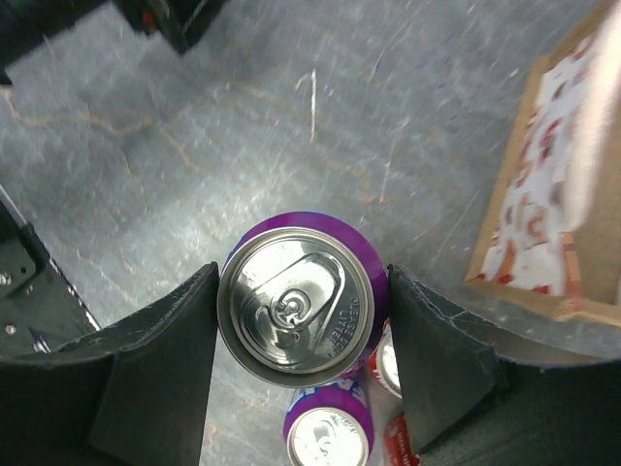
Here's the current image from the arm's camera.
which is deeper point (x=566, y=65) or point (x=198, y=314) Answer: point (x=566, y=65)
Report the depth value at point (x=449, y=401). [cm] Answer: 8.2
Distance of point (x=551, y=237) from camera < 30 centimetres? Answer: yes
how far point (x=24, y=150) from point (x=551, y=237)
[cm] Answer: 49.1
